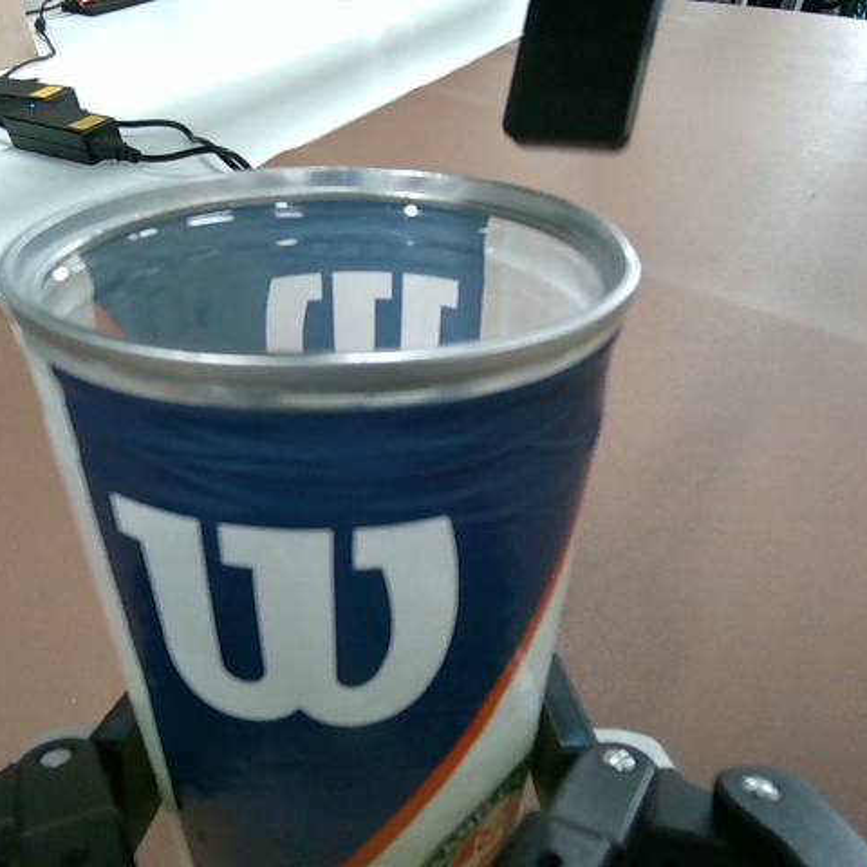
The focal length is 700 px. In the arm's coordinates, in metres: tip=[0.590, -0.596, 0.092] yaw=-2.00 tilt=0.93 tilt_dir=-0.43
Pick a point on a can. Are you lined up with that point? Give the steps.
Can: at (326, 542)
Where the gripper would land, going straight down: (374, 838)
Error right in the image ≈ 0.003 m
Error up in the image ≈ -0.026 m, ignoring height (the point only appears above the landing spot because of the viewpoint)
Image right, in the arm's axes = (cos(yaw), sin(yaw)) = (cos(-2.00), sin(-2.00)) = (-0.416, -0.909)
Image up, in the arm's axes = (-sin(yaw), cos(yaw)) = (0.909, -0.416)
Move = error right × image right + error up × image up = 0.003 × (-0.416, -0.909) + (-0.026) × (0.909, -0.416) = (-0.025, 0.008) m
New position = tip + move = (0.590, -0.596) + (-0.025, 0.008) = (0.565, -0.588) m
Distance to move = √((-0.025)² + 0.008²) = 0.026 m
Lined up (within 0.02 m)? 0.026 ≥ 0.02, so no
